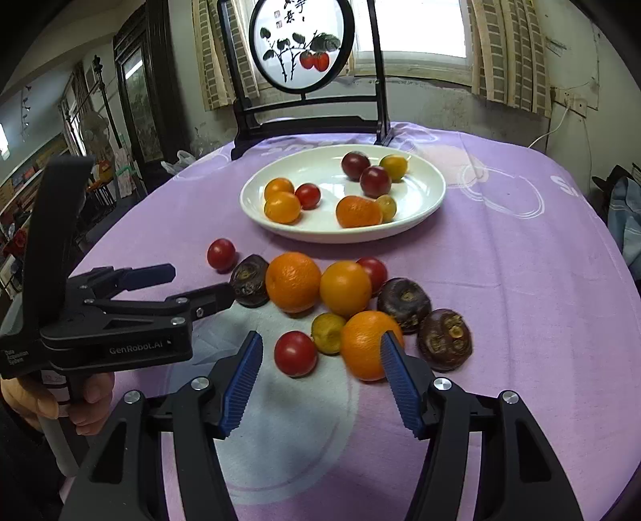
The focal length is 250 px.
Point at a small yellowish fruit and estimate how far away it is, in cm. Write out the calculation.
Position in the image: (328, 334)
Edges: (322, 353), (331, 312)
Size in pixels = √((331 − 322)² + (353 − 312)²) = 42 px
True size ≈ 2.8 cm
Distance = focal length × true size / size in pixels = 250 × 2.8 / 42 = 16.7 cm
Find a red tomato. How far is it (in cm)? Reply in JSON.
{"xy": [296, 354], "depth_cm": 14.9}
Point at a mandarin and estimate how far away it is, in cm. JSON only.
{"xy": [367, 345], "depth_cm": 13.4}
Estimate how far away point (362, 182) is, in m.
0.284
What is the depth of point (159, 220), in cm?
35.3
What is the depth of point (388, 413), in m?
0.132
